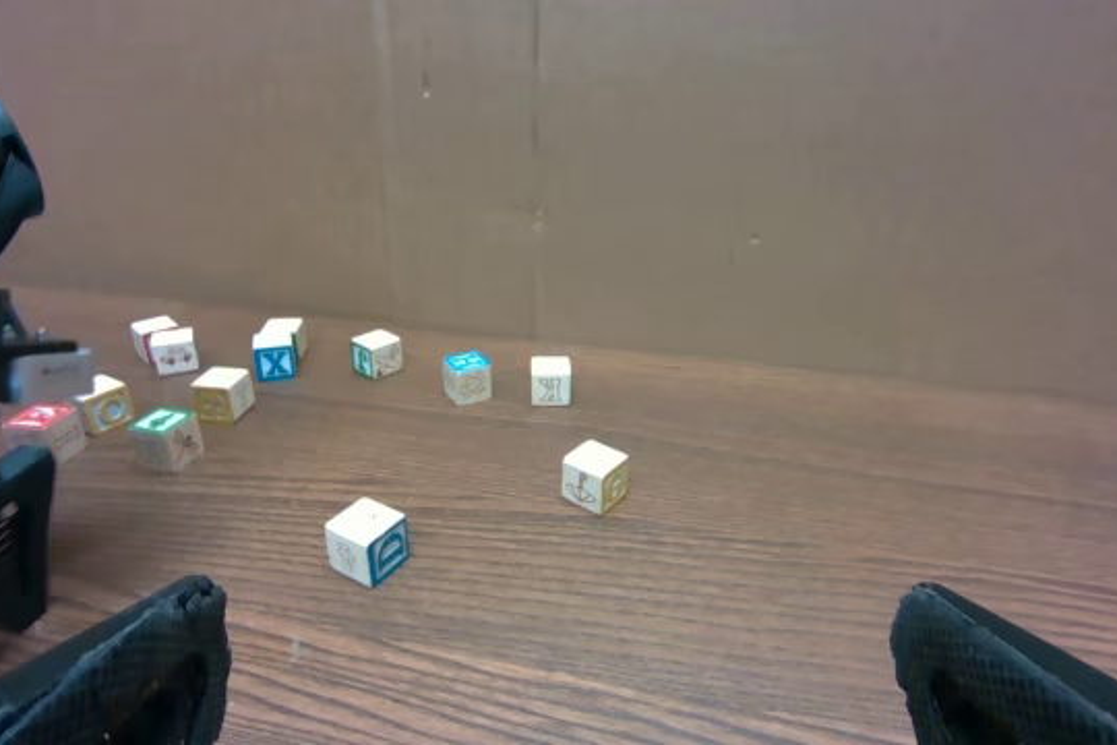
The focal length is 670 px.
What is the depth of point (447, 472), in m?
0.443
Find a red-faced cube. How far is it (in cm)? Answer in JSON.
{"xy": [46, 425], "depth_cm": 42.9}
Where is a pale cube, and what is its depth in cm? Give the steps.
Location: (367, 539)
Endpoints: (334, 566), (404, 517)
Apparent size = √((404 − 334)² + (566 − 517)²) = 85 px
Physical size ≈ 4.5 cm
Depth = focal length × physical size / apparent size = 670 × 4.5 / 85 = 35.5 cm
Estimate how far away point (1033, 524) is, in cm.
40.9
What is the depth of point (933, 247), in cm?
54.7
